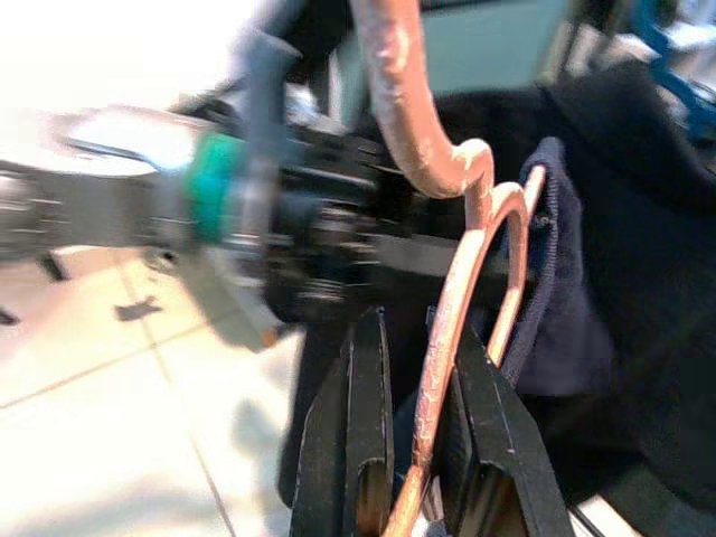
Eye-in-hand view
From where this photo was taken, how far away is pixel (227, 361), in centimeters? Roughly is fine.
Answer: 88 centimeters, roughly.
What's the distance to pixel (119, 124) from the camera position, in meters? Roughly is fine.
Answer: The camera is 0.17 meters from pixel (119, 124).
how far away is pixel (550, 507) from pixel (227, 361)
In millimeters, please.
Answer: Estimated: 879 millimeters.
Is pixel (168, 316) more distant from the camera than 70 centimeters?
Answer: Yes.
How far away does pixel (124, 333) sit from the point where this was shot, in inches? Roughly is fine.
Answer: 35 inches or so.
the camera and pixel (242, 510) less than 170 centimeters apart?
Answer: Yes.
